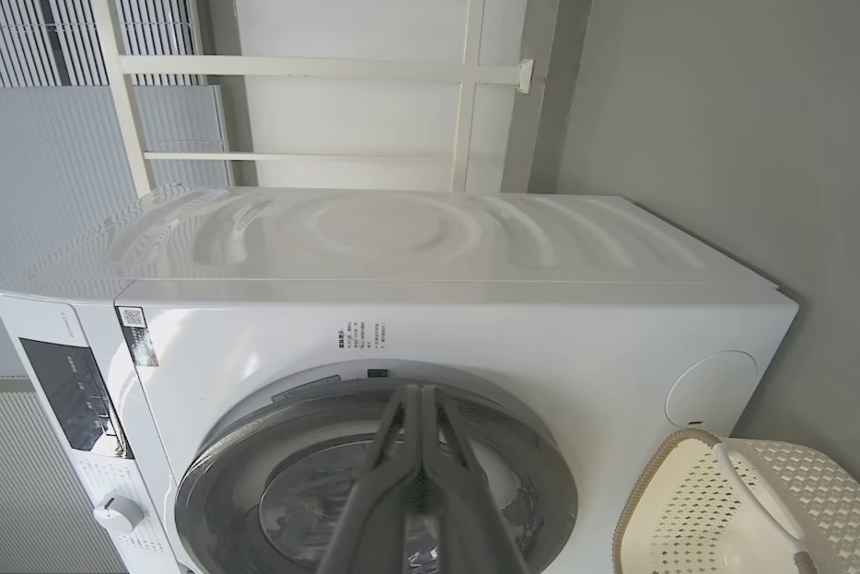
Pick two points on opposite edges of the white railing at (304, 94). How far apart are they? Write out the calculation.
Real size ≈ 76.6 cm
Edge pixels: (112, 94), (474, 94)
Apparent size = 474 - 112 = 362 px
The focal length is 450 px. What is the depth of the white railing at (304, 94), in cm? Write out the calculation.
Depth = focal length * real size / apparent size = 450 * 76.6 / 362 = 95.2 cm
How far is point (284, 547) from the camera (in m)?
0.56
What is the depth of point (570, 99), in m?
0.95
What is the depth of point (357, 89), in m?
1.04
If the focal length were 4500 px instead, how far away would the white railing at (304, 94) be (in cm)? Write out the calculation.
Depth = focal length * real size / apparent size = 4500 * 76.6 / 362 = 952.2 cm
